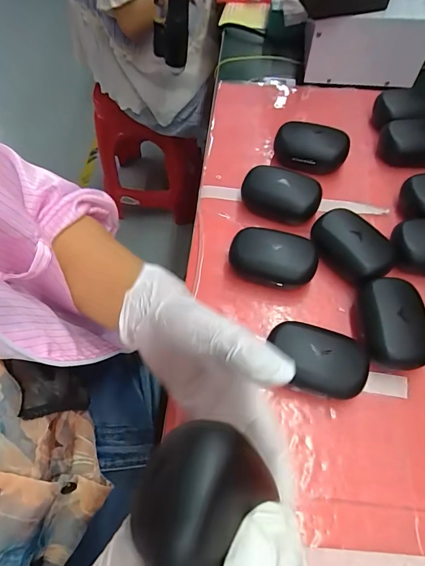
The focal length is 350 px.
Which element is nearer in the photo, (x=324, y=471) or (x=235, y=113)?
(x=324, y=471)

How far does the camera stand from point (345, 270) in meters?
0.36

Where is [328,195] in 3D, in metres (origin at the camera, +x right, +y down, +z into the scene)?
(0.137, -0.101, 0.434)

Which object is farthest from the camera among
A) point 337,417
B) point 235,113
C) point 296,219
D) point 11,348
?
point 235,113

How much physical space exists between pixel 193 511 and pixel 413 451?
0.25m

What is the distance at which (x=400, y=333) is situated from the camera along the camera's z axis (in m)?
0.30

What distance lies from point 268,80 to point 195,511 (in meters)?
0.59

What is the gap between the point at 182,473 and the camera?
117 mm

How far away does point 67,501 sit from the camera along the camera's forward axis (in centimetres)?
23.3

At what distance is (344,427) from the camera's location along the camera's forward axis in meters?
0.29

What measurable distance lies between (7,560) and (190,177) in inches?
60.21

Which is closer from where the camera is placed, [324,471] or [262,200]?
[324,471]

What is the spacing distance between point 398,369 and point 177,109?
2.823ft

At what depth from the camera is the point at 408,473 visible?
0.28 m

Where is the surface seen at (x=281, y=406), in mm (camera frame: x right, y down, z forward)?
(61, 109, 302)

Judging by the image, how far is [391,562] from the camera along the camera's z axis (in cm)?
24.1

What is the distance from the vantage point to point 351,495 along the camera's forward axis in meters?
0.26

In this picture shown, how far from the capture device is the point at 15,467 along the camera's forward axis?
18.1 centimetres

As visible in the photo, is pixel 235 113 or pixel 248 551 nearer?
pixel 248 551

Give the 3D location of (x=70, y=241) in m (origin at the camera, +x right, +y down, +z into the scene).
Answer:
(-0.114, -0.032, 0.286)

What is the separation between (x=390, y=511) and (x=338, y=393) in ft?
0.31

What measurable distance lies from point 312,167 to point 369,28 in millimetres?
201

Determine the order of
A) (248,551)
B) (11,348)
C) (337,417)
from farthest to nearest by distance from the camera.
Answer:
(337,417) > (11,348) > (248,551)
